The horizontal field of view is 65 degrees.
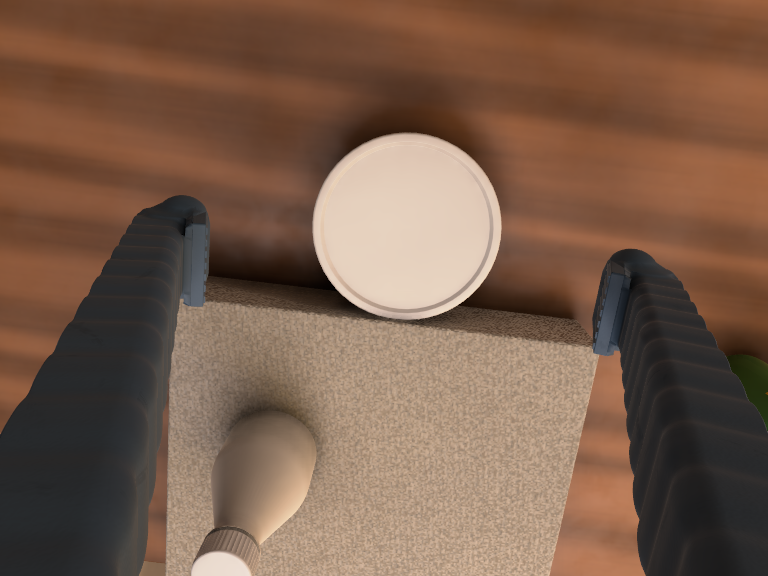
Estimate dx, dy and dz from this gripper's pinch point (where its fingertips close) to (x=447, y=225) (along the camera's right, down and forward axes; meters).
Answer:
(0.029, -0.028, 0.061)

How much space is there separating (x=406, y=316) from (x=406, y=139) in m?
0.108

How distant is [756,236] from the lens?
1.335 ft

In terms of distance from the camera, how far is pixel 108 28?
15.17 inches

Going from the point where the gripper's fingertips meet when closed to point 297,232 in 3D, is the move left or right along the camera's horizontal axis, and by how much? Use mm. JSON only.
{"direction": "left", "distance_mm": 70}

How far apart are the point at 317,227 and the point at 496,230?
0.354ft

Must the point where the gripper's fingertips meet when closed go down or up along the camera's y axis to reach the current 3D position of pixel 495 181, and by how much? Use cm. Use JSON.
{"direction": "up", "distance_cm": 6.1}

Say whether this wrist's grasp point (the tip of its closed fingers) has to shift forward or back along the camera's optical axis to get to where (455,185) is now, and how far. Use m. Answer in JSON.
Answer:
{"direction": "forward", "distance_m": 0.054}

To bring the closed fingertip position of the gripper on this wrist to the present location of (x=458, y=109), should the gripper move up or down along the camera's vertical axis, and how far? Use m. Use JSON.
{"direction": "up", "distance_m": 0.106}

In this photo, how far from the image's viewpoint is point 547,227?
410mm

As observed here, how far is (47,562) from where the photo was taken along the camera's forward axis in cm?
7.0

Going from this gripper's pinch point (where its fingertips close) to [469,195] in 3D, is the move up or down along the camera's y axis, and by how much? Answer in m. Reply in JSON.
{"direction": "up", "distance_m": 0.045}

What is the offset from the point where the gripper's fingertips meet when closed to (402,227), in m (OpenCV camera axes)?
(0.001, -0.027, 0.062)

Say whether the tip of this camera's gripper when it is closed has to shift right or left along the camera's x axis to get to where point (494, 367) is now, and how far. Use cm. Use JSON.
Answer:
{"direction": "right", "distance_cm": 6.0}

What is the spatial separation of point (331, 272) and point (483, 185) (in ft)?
0.346

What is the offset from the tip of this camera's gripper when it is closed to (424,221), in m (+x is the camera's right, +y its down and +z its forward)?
(0.015, -0.030, 0.060)

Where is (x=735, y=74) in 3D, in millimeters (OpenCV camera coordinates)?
(222, -135, 380)

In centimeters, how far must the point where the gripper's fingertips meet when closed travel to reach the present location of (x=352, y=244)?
7.4

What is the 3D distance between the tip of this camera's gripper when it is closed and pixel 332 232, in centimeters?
8.0

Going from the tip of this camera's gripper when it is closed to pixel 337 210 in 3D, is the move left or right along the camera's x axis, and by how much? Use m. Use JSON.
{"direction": "left", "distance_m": 0.038}
